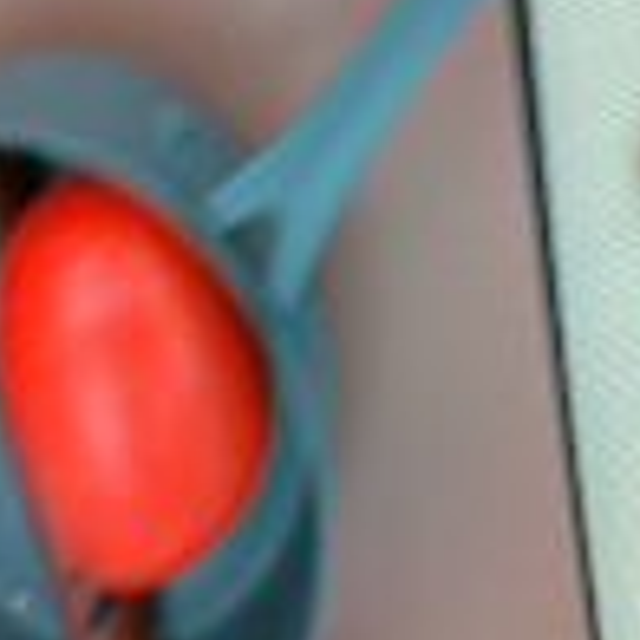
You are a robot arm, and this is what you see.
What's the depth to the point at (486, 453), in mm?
234 millimetres
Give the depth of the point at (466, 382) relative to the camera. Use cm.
22.8 centimetres
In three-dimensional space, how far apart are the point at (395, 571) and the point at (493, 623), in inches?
1.3 inches
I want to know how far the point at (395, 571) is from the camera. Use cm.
24.8 centimetres
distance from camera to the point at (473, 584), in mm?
248 millimetres
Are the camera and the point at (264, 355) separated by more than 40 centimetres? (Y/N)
N
